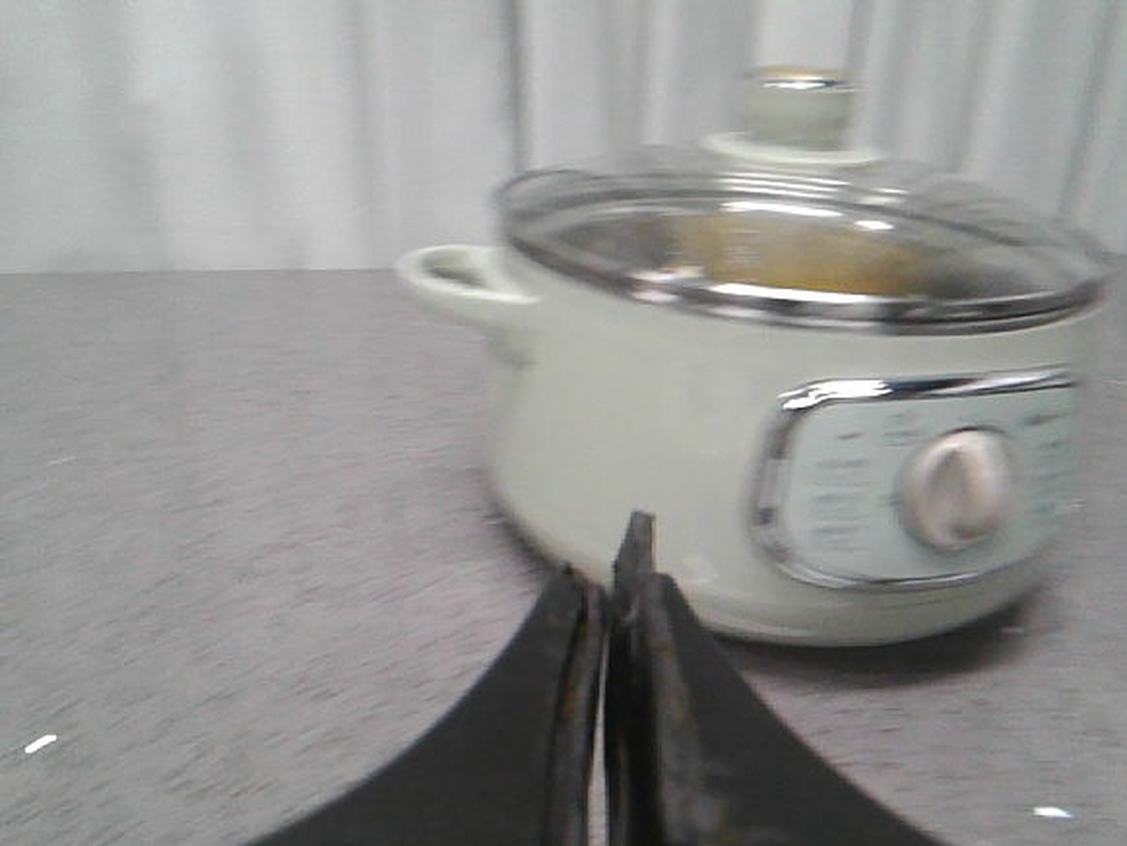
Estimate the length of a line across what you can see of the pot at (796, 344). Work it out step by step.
True size ≈ 26.1 cm
Opposite edges: (500, 505), (1092, 246)
Apparent size = √((1092 - 500)² + (505 - 246)²) = 646 px
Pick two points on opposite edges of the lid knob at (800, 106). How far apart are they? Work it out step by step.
True size ≈ 4.0 cm
Opposite edges: (744, 100), (850, 112)
Apparent size = √((850 - 744)² + (112 - 100)²) = 107 px
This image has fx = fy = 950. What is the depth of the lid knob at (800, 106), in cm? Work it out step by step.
Depth = focal length · true size / apparent size = 950 · 4.0 / 107 = 35.5 cm
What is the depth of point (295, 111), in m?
0.713
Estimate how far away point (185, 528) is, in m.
0.409
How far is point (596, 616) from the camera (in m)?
0.120
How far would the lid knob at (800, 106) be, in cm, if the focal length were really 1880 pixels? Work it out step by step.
Depth = focal length · true size / apparent size = 1880 · 4.0 / 107 = 70.3 cm
